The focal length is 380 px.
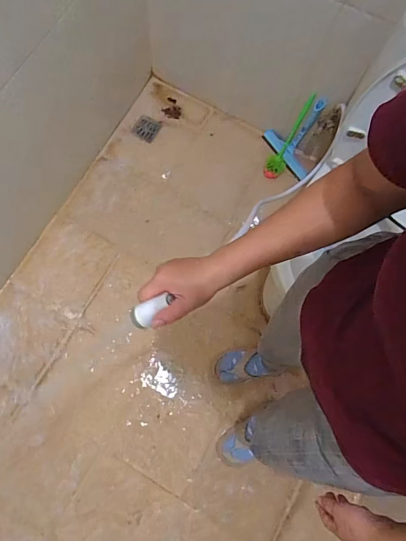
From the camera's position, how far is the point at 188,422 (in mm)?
1231

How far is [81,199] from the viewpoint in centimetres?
140.6

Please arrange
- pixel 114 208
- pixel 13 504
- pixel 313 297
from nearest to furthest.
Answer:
pixel 313 297 < pixel 13 504 < pixel 114 208

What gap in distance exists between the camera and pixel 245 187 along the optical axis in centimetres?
146.7

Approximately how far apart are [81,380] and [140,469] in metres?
0.333

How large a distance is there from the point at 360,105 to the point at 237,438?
37.05 inches

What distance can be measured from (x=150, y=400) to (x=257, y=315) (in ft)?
1.506

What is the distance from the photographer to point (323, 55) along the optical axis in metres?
1.154

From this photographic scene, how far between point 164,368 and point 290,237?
3.016 feet

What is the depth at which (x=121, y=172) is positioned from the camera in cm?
143.8

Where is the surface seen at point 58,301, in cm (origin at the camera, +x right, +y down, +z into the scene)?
(-52.1, 10.9, 129.5)

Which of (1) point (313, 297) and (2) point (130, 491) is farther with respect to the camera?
(2) point (130, 491)

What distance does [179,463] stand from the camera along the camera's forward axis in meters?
1.197

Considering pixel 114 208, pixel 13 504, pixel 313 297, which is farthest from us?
pixel 114 208

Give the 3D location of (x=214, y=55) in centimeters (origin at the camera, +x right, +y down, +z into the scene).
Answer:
(2.6, -74.3, 133.5)

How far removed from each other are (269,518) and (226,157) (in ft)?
4.020

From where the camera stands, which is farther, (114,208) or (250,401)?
(114,208)

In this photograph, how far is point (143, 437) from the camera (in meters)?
1.206

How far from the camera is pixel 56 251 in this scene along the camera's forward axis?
52.86 inches

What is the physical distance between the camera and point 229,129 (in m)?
1.527

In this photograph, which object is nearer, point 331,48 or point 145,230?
point 331,48

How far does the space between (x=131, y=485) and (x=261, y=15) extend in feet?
4.755

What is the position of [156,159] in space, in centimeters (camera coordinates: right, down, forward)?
(-19.4, -43.0, 147.3)
